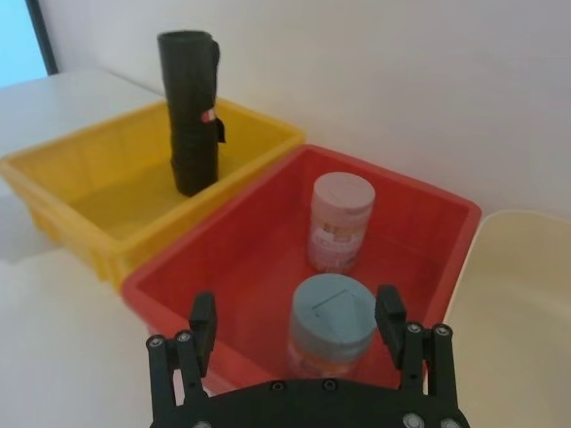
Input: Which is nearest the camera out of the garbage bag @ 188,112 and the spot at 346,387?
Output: the spot at 346,387
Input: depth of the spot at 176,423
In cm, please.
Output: 10.3cm
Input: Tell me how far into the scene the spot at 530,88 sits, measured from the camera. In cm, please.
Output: 32.3cm
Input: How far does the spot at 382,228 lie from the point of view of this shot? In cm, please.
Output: 37.3cm
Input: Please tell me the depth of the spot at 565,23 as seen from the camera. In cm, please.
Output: 29.2cm
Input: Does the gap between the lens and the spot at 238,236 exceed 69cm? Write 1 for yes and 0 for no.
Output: 0
